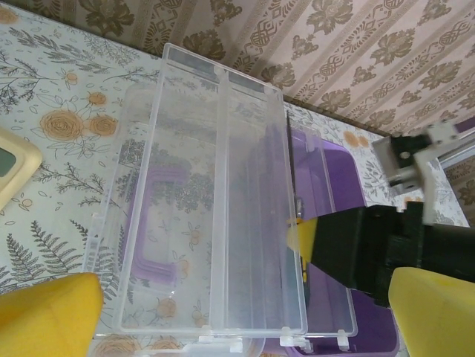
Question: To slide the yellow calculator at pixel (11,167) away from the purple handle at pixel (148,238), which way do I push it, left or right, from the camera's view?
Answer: left

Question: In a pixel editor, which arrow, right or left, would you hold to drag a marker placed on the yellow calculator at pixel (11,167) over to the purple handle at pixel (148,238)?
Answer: right

